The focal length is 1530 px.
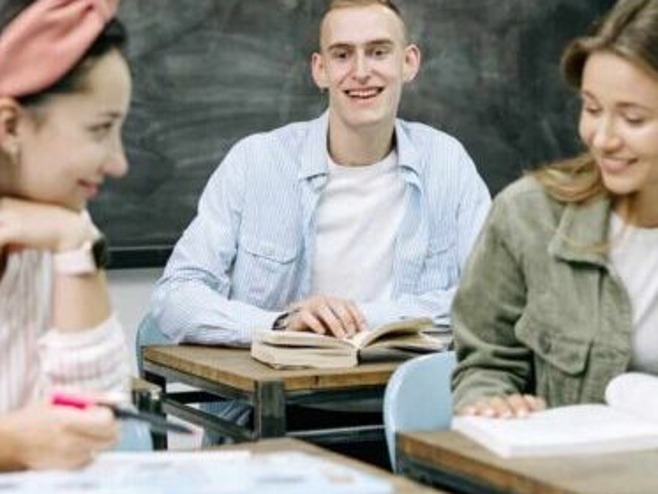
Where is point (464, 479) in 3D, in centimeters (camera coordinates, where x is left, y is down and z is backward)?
(-17, 29, -189)

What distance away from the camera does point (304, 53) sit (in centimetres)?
489

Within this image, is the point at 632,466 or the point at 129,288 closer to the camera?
the point at 632,466

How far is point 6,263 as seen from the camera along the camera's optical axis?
1815mm

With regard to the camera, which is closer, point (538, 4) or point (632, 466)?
point (632, 466)

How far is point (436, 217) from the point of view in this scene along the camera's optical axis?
3.77 metres

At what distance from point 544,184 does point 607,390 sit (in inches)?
16.1

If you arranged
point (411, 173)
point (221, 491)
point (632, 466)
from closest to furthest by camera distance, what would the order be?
1. point (221, 491)
2. point (632, 466)
3. point (411, 173)

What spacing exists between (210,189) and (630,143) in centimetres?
166

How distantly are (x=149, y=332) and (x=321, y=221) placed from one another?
499mm

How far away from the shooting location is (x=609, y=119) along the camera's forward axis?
2.29m

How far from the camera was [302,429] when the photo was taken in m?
3.38

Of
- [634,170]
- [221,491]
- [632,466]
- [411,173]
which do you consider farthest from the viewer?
[411,173]

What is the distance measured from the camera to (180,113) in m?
4.72

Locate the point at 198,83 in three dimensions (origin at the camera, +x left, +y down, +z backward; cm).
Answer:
(41, -51, -475)

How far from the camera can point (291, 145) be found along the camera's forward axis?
148 inches

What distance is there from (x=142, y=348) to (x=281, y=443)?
1.65m

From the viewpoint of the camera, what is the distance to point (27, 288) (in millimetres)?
1818

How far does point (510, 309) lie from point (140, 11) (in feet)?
8.27

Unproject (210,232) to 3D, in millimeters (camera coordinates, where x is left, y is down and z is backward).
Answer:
(286, -36, -3704)

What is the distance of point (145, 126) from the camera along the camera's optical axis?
4683 millimetres

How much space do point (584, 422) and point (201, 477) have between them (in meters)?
0.68
